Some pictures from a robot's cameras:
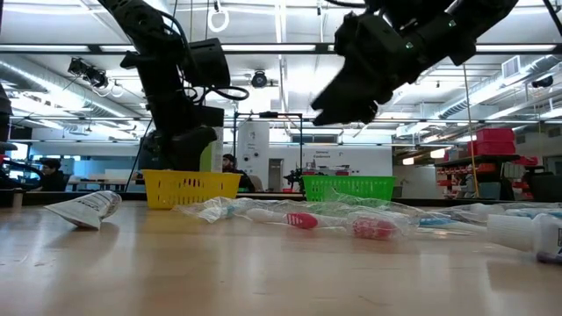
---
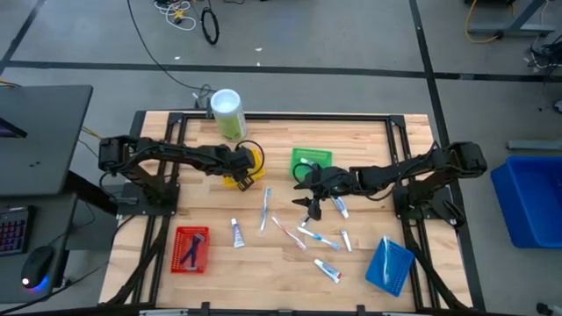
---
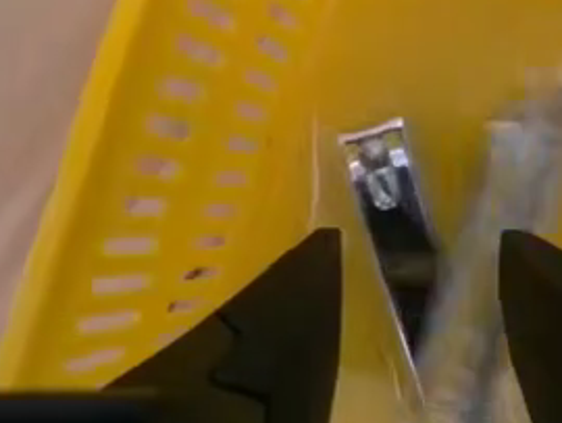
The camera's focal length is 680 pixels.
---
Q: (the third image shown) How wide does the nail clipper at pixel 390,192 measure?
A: I'd estimate 12mm.
